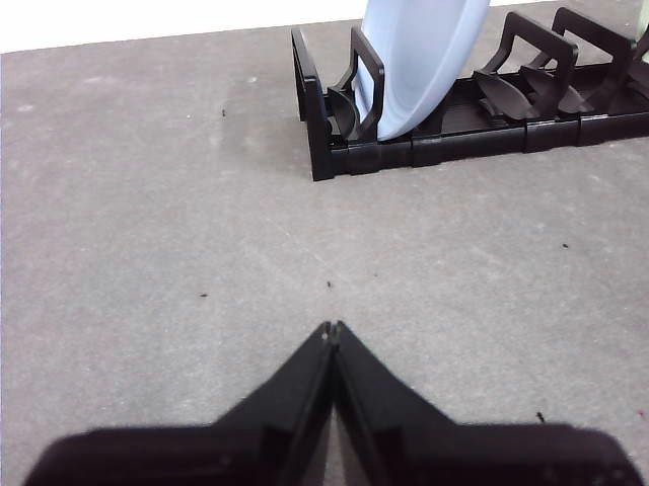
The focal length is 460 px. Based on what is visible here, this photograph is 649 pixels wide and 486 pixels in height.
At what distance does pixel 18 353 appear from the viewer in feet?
0.795

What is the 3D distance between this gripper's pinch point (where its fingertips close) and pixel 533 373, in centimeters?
13.7

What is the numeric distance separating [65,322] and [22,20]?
1.921 ft

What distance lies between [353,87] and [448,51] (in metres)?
0.155

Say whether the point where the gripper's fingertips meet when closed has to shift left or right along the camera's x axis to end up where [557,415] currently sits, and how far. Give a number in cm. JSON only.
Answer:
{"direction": "right", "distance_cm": 9.7}

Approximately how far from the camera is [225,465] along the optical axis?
0.170 feet

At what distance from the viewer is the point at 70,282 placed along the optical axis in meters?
0.281

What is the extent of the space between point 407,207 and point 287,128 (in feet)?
0.528

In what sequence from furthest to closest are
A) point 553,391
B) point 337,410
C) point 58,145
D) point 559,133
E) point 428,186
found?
point 58,145 → point 559,133 → point 428,186 → point 553,391 → point 337,410

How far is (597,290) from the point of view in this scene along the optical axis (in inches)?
9.99

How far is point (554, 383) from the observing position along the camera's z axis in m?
0.213

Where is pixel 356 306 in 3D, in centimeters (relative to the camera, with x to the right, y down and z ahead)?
(1.3, 3.5, 25.4)

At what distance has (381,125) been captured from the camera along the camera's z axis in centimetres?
35.1

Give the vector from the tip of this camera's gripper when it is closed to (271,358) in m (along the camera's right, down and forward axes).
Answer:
(-0.032, 0.028, 0.108)

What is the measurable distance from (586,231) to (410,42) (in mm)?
207

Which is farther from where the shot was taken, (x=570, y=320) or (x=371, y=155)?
(x=371, y=155)

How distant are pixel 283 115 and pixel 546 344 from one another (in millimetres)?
316

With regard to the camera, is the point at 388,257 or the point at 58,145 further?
the point at 58,145

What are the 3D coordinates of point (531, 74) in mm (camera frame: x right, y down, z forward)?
(181, -154, 420)

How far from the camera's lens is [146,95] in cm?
49.9

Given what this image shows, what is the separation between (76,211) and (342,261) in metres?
0.204

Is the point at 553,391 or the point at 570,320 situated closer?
the point at 553,391

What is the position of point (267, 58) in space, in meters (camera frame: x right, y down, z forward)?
(-0.080, -0.229, 0.569)

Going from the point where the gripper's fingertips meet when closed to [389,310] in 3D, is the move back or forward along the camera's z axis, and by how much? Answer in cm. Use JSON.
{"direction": "forward", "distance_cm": 12.8}

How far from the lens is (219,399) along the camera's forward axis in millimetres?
216

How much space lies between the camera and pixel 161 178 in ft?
1.205

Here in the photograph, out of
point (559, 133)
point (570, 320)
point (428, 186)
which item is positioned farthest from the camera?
point (559, 133)
